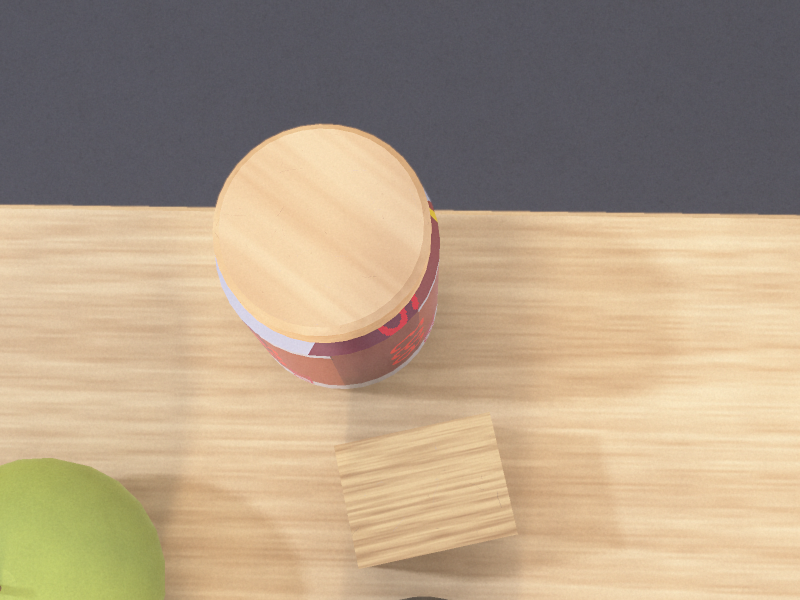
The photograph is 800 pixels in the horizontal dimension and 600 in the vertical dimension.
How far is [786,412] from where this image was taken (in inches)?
15.64

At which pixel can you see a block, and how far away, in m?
[425,490], 0.352 m

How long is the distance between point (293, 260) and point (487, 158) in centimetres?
75.7

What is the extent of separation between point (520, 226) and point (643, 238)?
43 millimetres

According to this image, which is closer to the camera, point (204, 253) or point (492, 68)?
point (204, 253)

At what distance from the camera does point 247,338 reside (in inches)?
16.00

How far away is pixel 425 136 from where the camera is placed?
1057mm

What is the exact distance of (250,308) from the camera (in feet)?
1.019

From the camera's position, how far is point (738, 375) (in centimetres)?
40.0

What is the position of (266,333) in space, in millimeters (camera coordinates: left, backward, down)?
(37, -327, 9)

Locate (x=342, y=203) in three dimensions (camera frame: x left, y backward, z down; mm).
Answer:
(15, -315, -26)

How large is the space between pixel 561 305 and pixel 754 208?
686 millimetres

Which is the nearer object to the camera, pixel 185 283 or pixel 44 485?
pixel 44 485

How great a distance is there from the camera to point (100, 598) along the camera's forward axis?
0.330m

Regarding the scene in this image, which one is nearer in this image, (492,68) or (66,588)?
(66,588)

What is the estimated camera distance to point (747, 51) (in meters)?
1.067

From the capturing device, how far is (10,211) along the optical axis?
0.418 meters

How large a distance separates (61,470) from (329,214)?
11.6 centimetres
